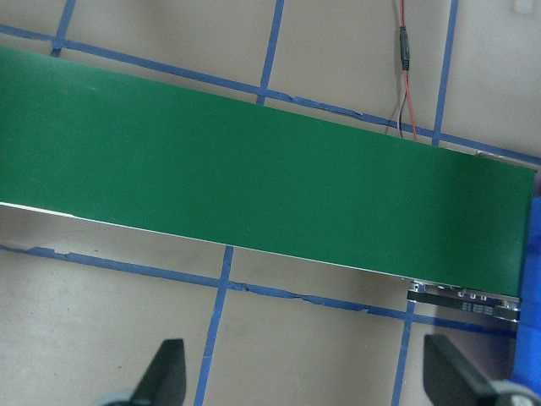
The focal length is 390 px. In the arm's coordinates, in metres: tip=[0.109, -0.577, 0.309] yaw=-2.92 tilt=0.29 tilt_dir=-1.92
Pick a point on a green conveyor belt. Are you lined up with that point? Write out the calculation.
Green conveyor belt: at (102, 145)
Spot straight below the gripper: (241, 288)
Error right in the picture ≈ -0.142 m
Error up in the picture ≈ 0.149 m
Picture right, in the arm's axes = (cos(yaw), sin(yaw)) = (cos(-2.92), sin(-2.92)) = (-0.976, -0.220)
Picture up, in the arm's axes = (-sin(yaw), cos(yaw)) = (0.220, -0.976)
Move = error right · picture right + error up · picture up = -0.142 · (-0.976, -0.220) + 0.149 · (0.220, -0.976) = (0.171, -0.114) m
Goal = tip + move = (0.109, -0.577) + (0.171, -0.114) = (0.280, -0.691) m
Length of the move = √(0.171² + (-0.114)²) = 0.206 m
Lined up (within 0.02 m)? 0.206 ≥ 0.02, so no
